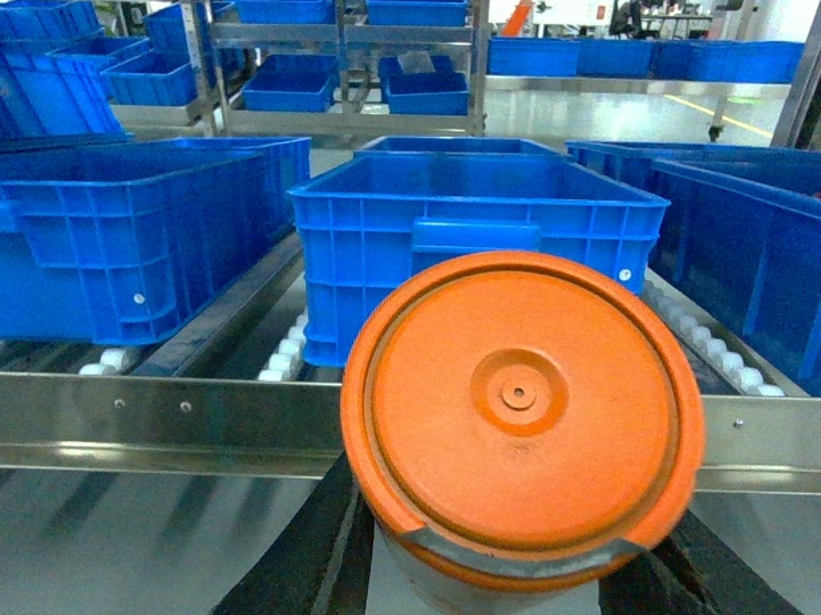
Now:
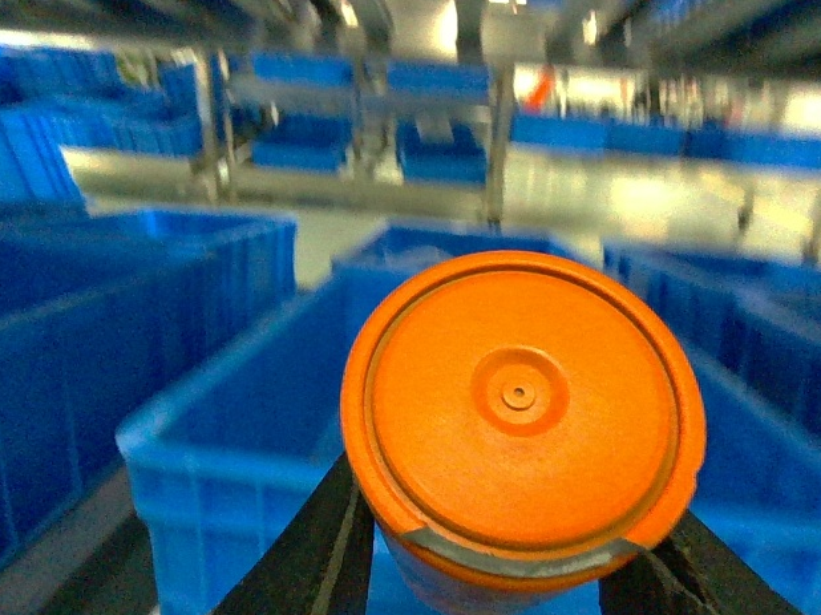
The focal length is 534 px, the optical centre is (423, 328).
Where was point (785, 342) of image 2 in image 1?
[681, 177]
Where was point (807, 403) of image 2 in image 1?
[692, 214]
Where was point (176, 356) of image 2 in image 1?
[247, 225]
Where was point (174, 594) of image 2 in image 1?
[315, 273]
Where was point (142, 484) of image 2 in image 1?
[300, 207]
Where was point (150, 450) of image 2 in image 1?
[304, 188]
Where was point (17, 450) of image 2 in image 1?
[185, 252]
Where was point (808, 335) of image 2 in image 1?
[693, 167]
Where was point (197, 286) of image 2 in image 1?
[255, 175]
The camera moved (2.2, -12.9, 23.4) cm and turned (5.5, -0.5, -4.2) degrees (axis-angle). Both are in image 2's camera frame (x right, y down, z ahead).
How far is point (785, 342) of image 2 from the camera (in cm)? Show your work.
In image 1: (681, 177)
Lens distortion: small
With the camera's turn undone = (681, 177) rotated by (-5.5, 0.5, 4.2) degrees = (690, 249)
Disparity in x = 690 - 785 = -95 px
Pixels from centre = 690 - 423 = 267 px
Depth = (focal length × move right - pixels from centre × move ahead) / disparity = (534 × 2.2 - 267 × 23.4) / (-95) = (1174.8 - 6247.8) / (-95) = -5073 / (-95) = 53.4 cm
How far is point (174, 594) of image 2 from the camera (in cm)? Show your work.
In image 1: (315, 273)
Lens distortion: small
With the camera's turn undone = (315, 273) rotated by (-5.5, 0.5, 4.2) degrees = (323, 317)
Disparity in y = 317 - 594 = -277 px
Pixels from centre = 317 - 328 = -11 px
Depth = (focal length × move down - pixels from centre × move ahead) / disparity = (534 × (-12.9) - (-11) × 23.4) / (-277) = (-6888.6 - (-257.4)) / (-277) = -6631.2 / (-277) = 23.9 cm
